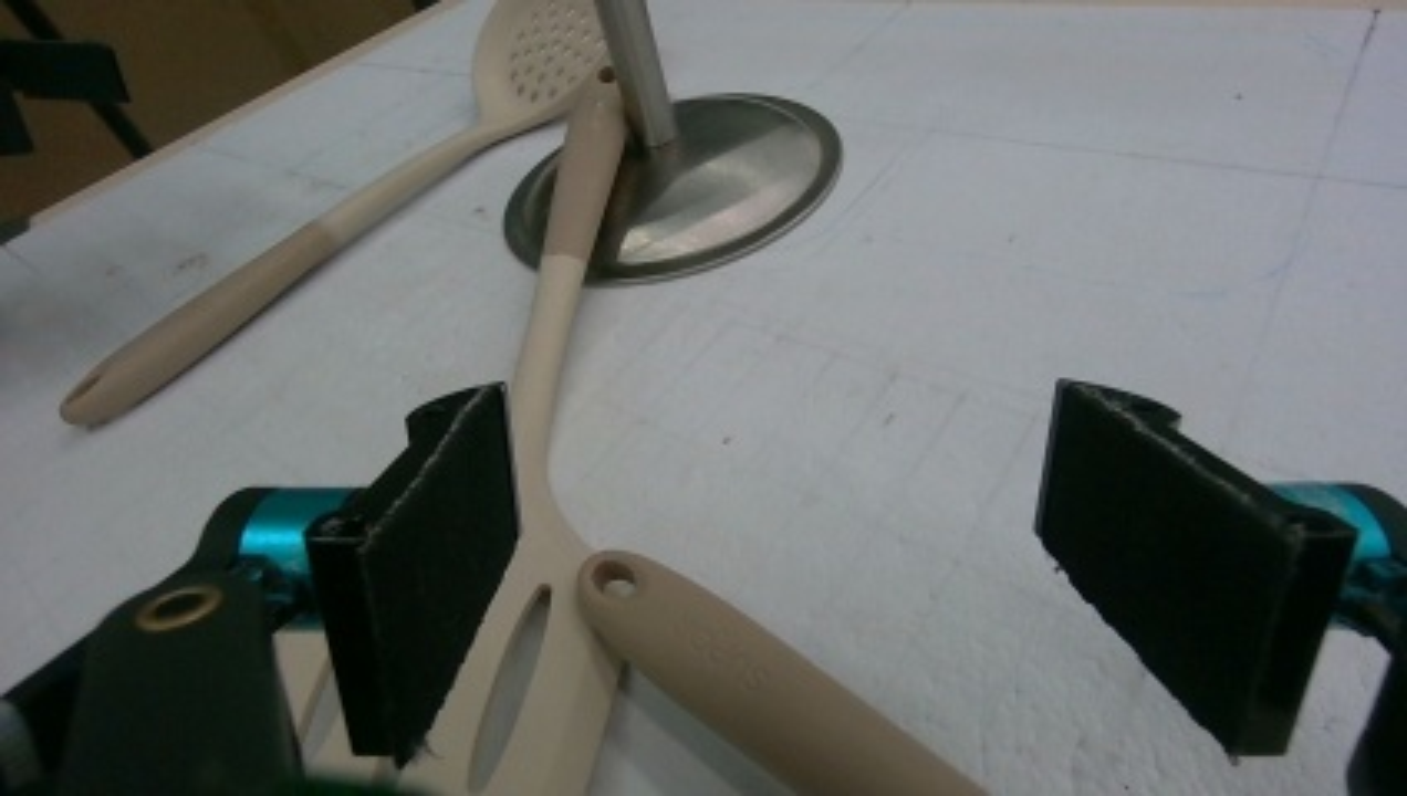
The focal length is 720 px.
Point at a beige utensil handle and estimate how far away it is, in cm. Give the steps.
Pixel: (721, 664)
Endpoints: (735, 741), (798, 656)
Span in the image = √((798 - 735)² + (741 - 656)²) = 106 px
True span ≈ 2.0 cm
Depth = focal length × true span / span in the image = 720 × 2.0 / 106 = 13.6 cm
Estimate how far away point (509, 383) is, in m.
0.241
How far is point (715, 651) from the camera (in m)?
0.143
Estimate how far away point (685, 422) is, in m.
0.212
